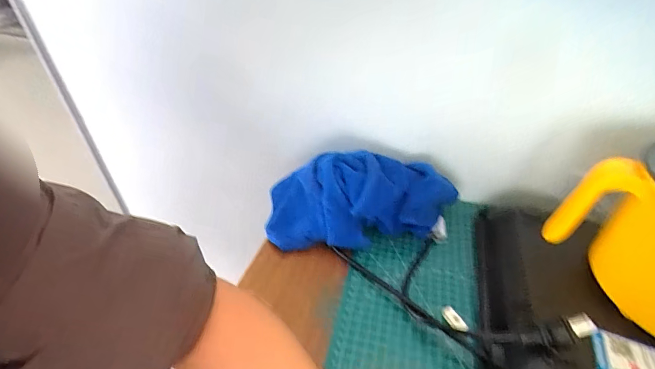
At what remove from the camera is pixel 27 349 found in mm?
198

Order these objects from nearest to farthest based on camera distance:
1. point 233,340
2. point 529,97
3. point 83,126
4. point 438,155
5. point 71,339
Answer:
point 71,339 < point 233,340 < point 529,97 < point 438,155 < point 83,126

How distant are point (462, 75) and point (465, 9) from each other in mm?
107

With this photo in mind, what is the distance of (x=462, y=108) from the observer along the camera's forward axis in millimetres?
439

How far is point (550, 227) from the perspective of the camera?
1.217 ft

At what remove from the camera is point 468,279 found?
417 millimetres

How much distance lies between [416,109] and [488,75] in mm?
93

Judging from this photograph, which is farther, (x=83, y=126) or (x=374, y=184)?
(x=83, y=126)

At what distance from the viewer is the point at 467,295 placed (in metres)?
0.400

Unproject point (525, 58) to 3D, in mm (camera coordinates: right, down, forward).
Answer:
(205, -130, 372)

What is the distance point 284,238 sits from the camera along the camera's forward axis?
445 millimetres

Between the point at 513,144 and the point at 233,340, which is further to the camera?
the point at 513,144

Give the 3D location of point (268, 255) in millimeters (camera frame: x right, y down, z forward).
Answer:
(-70, 85, 431)

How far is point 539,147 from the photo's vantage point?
46.1 centimetres

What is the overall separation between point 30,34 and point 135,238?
530 mm

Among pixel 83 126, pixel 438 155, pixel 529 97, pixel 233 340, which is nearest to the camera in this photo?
pixel 233 340

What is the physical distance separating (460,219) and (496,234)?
0.059 metres

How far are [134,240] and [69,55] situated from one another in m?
0.497

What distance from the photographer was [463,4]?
0.277 metres

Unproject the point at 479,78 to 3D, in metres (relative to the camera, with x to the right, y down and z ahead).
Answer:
(0.165, -0.115, 0.391)

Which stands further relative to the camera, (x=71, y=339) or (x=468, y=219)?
(x=468, y=219)

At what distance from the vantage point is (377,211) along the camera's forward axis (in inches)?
17.26

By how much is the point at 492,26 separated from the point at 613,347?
295 millimetres
